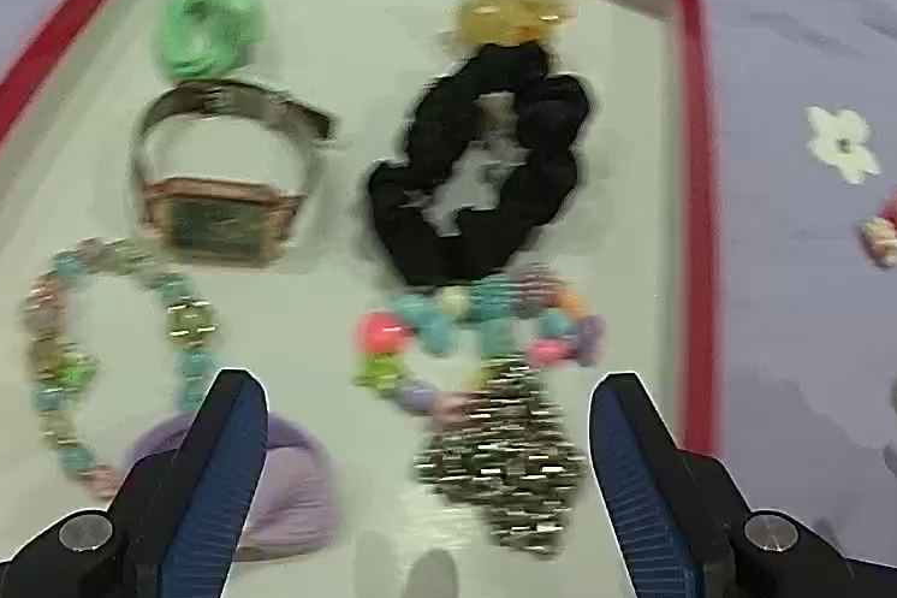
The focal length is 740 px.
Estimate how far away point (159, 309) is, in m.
0.190
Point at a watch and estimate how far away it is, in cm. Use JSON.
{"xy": [218, 220], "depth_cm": 19.4}
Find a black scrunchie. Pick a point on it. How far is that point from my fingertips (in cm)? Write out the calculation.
Where the fingertips would meet: pixel (426, 394), depth ≈ 13.1 cm
Black scrunchie: pixel (552, 101), depth ≈ 22.6 cm
Ahead = object depth - fingertip depth = 22.6 - 13.1 = 9.5 cm
Right of the fingertips ≈ 3.9 cm
Down from the fingertips ≈ -6.5 cm
Total distance = sqrt(ahead^2 + right^2 + down^2) = sqrt(9.5^2 + 3.9^2 + (-6.5)^2) = 12.2 cm
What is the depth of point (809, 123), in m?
0.304
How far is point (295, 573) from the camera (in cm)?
16.0
